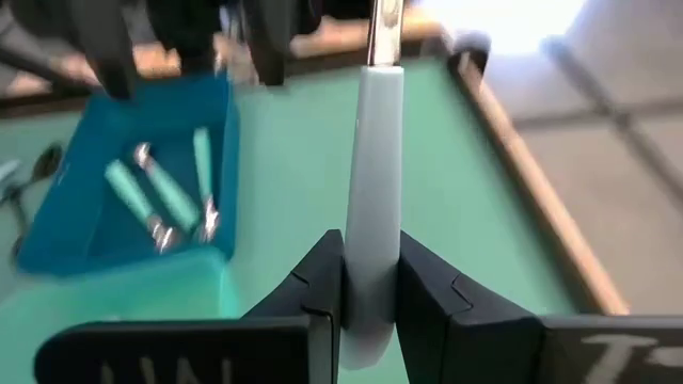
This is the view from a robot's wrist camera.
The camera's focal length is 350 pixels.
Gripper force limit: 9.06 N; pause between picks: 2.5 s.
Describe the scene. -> A black gripper holds a utensil with a pale grey handle above a green tabletop with a wooden edge. To the left, a blue bin holds several teal-handled utensils, with a translucent teal container in front of it. A tiled floor is visible on the right.
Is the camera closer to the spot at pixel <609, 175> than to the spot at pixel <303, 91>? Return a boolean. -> false
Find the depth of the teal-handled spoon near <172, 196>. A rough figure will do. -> 420 millimetres
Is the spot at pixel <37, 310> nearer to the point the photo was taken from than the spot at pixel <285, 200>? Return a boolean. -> true
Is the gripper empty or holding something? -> The gripper is holding a utensil by its pale handle.
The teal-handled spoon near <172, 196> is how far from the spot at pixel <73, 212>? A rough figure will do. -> 99 millimetres
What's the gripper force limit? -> 9.06 N
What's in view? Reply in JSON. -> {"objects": ["black gripper", "utensil with a pale grey handle", "blue bin", "utensils with teal handles", "translucent teal container", "dark utensils", "green tabletop with wooden edge", "tiled floor"]}
